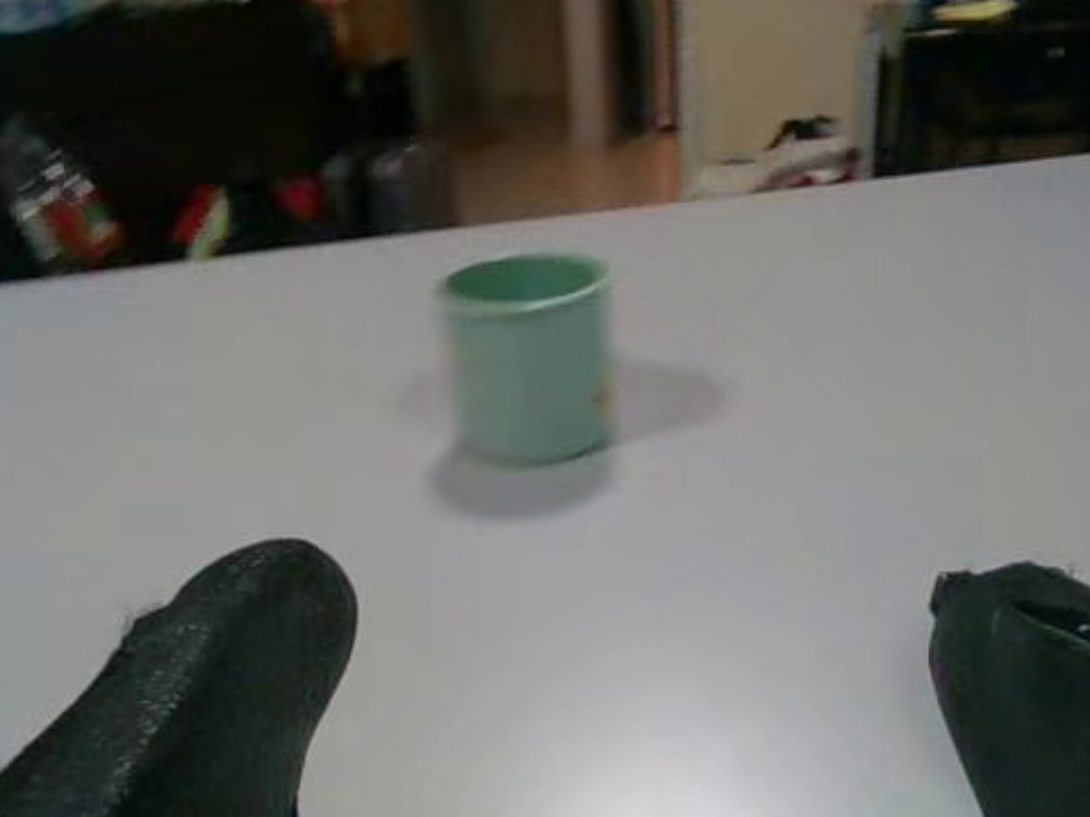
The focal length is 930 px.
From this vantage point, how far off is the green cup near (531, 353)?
Maybe 36.4 centimetres.

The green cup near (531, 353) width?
It's about 6.6 centimetres across.

